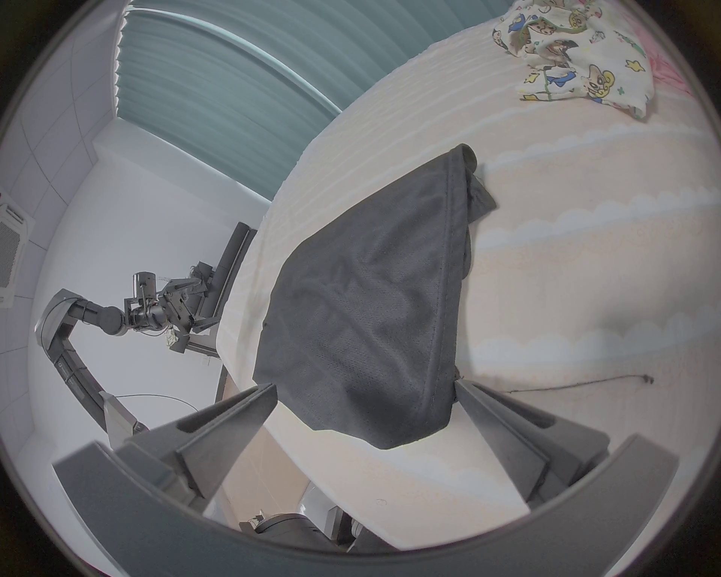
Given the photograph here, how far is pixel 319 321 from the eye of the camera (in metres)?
0.182

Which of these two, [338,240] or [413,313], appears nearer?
[413,313]

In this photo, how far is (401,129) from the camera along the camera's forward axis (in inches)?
10.93

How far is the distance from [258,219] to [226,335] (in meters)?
2.115

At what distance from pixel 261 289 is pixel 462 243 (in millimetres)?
477

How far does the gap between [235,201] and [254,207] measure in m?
0.248

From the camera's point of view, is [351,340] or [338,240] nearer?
[351,340]

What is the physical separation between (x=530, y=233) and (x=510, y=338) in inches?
2.76

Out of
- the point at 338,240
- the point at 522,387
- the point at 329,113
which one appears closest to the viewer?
the point at 522,387

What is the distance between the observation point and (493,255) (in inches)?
4.52

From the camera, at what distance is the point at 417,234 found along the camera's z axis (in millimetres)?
142

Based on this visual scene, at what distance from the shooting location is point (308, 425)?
0.153 meters

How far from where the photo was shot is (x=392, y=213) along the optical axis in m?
0.159

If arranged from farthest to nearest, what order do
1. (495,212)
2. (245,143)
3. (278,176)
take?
(278,176), (245,143), (495,212)

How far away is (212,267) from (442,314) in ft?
8.276

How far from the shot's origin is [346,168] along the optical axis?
37.7cm

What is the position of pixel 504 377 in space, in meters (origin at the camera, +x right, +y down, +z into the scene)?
(0.079, 0.048, 0.085)

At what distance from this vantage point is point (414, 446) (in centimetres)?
10.2

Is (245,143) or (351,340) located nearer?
(351,340)

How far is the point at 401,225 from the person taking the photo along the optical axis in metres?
0.149

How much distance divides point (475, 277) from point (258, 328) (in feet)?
1.325

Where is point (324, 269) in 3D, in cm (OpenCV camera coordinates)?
(-4.0, -2.2, 21.4)

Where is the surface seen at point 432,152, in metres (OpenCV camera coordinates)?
(0.086, -0.163, 0.195)
